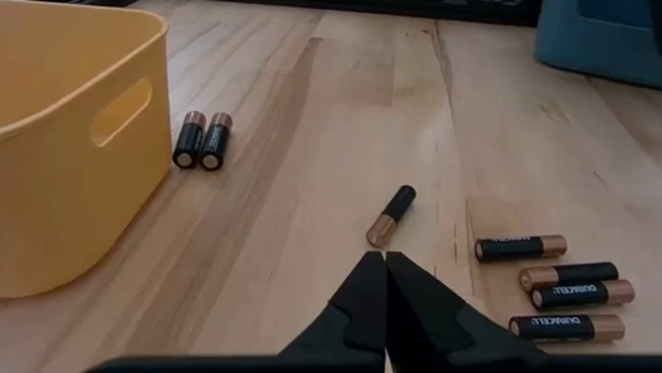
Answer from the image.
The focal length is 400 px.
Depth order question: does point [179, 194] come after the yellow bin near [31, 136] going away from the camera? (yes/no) yes
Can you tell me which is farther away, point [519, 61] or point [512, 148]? point [519, 61]
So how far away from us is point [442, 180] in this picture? 23.9cm
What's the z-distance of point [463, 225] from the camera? 20.8cm
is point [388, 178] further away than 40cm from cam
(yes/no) no
